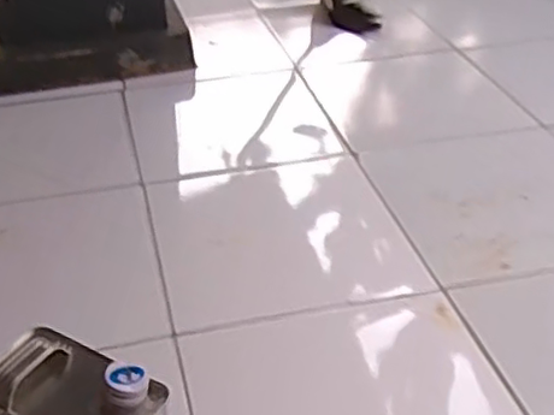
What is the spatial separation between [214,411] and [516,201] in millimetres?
617

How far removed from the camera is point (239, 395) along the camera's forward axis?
1028 mm

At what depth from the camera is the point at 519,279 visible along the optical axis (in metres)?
1.08

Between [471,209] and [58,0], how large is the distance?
3.019 feet

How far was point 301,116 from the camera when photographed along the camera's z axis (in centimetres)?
225.4

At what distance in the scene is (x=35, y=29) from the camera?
1.54 metres

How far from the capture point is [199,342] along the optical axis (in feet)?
3.36

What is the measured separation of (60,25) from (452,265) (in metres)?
0.94

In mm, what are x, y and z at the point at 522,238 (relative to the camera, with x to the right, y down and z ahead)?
(369, 49, 1163)

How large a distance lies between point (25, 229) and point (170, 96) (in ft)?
2.02

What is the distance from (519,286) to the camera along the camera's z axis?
1.07 meters

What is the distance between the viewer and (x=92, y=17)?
5.108 ft

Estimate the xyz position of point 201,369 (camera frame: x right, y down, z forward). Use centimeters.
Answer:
(-10.5, 22.4, 101.9)

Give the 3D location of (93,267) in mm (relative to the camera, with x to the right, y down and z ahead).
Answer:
(-284, 93, 1135)

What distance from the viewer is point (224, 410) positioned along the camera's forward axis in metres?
1.02

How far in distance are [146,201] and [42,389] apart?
2.069 feet

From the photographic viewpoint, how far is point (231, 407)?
102.4 centimetres
